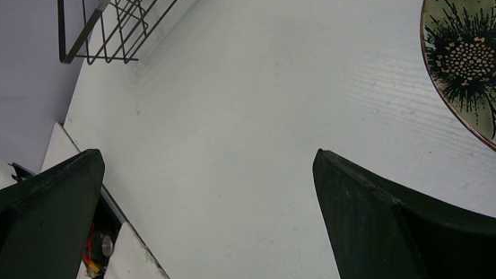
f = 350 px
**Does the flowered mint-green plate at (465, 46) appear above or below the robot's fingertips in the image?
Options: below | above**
above

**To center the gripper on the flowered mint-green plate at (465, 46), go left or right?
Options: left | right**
right

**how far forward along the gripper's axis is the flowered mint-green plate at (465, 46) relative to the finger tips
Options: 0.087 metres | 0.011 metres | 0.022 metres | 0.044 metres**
0.087 metres

